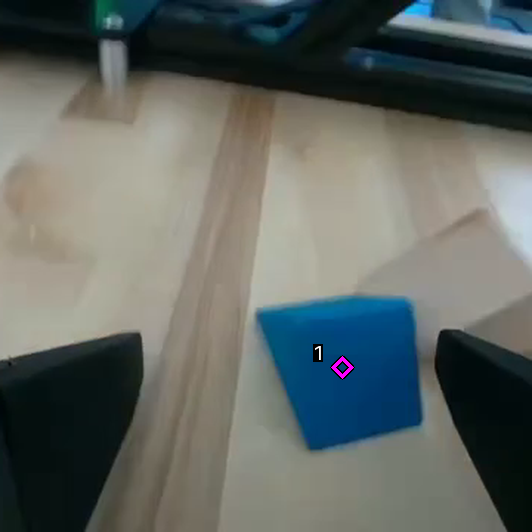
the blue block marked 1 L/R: Right.
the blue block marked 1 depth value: 104 mm.
